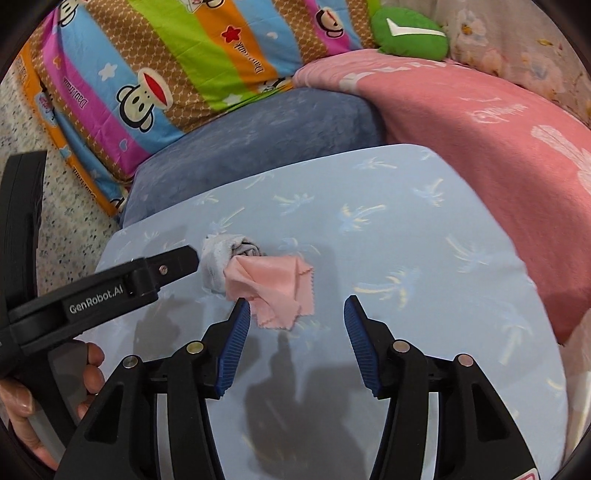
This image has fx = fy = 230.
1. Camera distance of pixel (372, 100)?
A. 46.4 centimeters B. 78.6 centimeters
A.
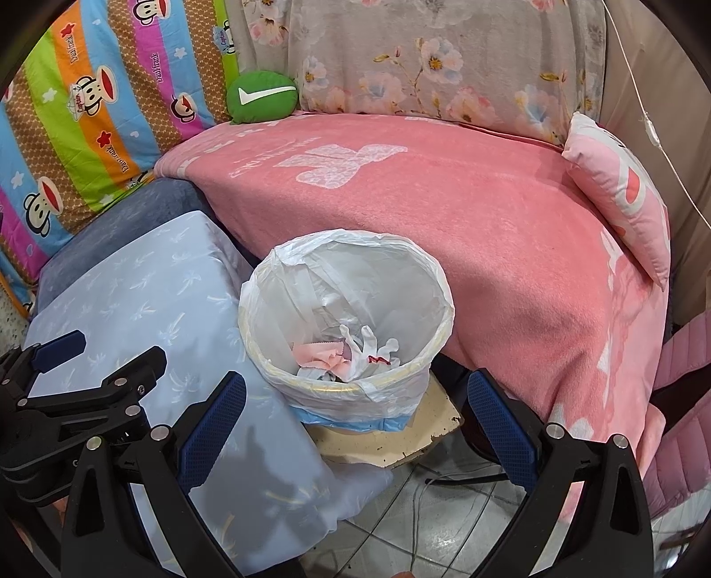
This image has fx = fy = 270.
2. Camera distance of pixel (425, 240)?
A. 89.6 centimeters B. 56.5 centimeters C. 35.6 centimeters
C.
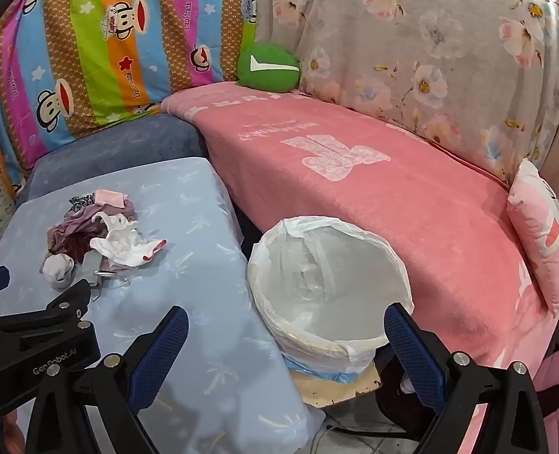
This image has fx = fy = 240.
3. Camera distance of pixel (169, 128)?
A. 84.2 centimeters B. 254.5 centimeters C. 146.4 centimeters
A.
